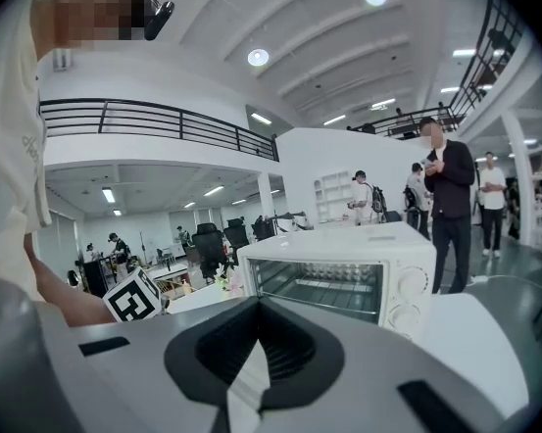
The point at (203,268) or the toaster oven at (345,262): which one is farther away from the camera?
point at (203,268)

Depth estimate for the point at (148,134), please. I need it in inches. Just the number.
77.6

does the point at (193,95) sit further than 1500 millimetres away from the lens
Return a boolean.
true

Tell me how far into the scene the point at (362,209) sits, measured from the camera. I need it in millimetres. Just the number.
2297

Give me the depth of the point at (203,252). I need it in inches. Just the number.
78.8

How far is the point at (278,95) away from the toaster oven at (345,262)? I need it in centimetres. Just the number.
703.5

